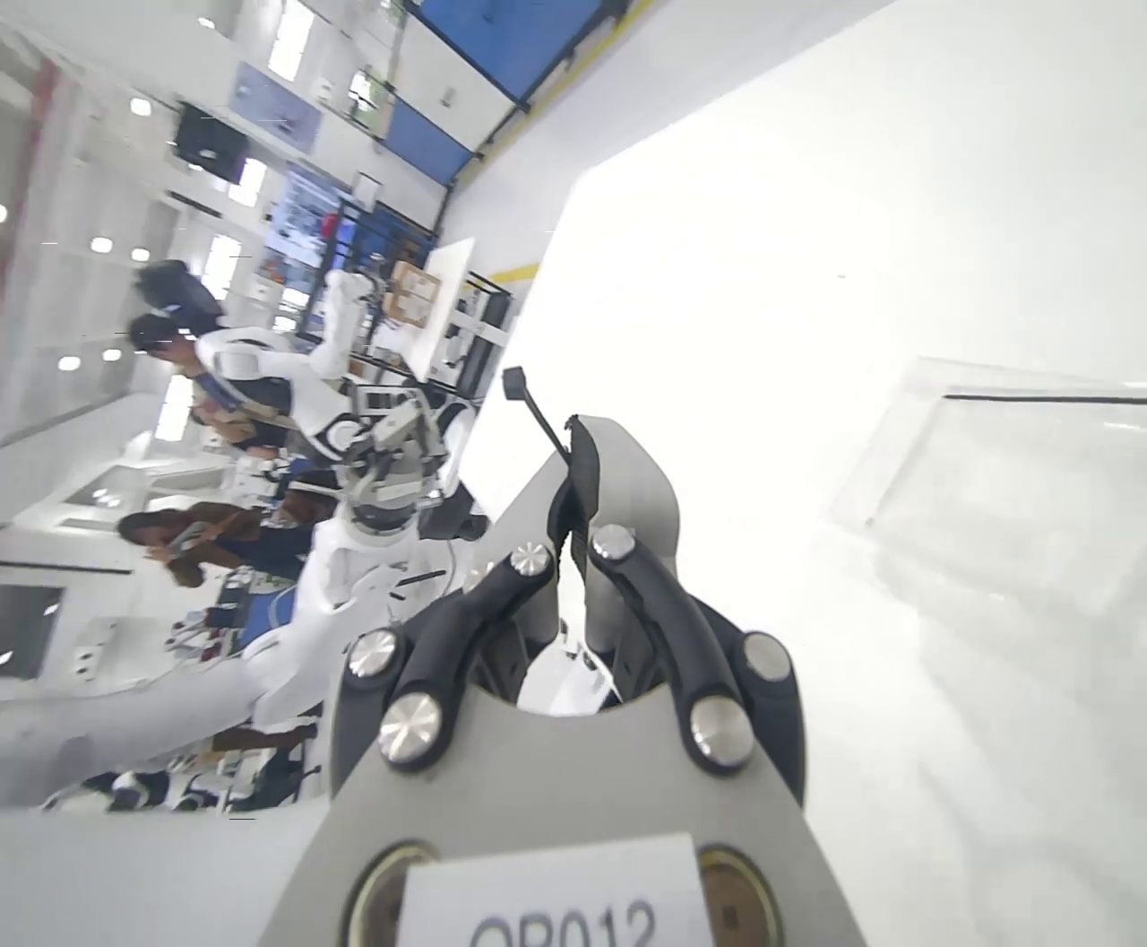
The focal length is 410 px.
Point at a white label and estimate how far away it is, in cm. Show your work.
Pixel: (634, 892)
Endpoints: (405, 890), (701, 890)
Apparent size = 701 - 405 = 296 px
Real size ≈ 3.2 cm
Depth = focal length · real size / apparent size = 410 · 3.2 / 296 = 4.4 cm
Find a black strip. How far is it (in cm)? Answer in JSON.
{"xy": [432, 28], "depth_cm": 291.9}
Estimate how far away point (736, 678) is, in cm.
6.6
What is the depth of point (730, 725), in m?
0.055
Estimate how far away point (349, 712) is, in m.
0.061
